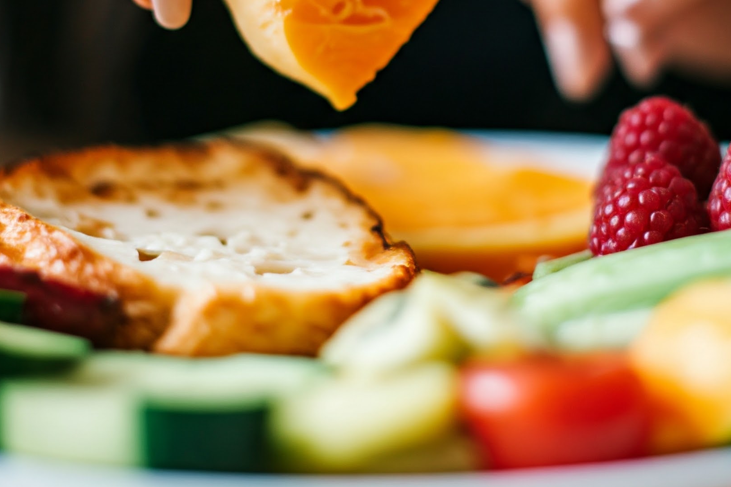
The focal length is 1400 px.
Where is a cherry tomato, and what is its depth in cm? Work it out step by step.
Position in the image: (556, 409)
Edges: (462, 407), (649, 412)
Size in pixels = √((649 - 462)² + (412 - 407)²) = 187 px
Actual size ≈ 2.5 cm
Distance = focal length · actual size / size in pixels = 1400 · 2.5 / 187 = 18.7 cm
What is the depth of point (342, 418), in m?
0.183
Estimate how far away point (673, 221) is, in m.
0.249
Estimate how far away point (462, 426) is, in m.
0.186
